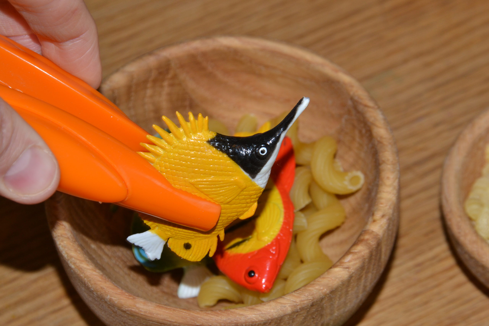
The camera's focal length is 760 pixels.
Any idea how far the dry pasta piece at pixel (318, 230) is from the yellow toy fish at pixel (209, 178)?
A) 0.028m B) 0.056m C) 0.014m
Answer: B) 0.056m
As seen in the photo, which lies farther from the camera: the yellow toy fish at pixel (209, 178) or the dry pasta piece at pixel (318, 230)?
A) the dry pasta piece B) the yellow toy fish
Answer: A) the dry pasta piece
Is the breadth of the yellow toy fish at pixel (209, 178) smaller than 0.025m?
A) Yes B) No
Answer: B) No
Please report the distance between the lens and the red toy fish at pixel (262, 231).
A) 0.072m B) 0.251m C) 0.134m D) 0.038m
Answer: B) 0.251m
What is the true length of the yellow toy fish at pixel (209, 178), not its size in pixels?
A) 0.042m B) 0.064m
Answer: B) 0.064m
